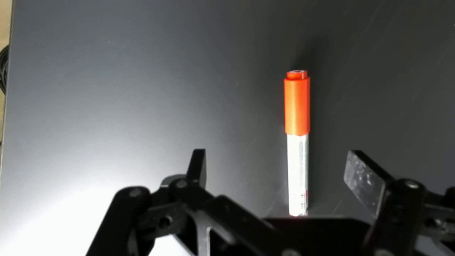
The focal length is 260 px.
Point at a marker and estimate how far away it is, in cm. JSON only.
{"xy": [297, 79], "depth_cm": 19.2}
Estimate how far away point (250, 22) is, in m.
0.192
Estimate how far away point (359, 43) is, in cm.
19.8
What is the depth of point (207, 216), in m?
0.089
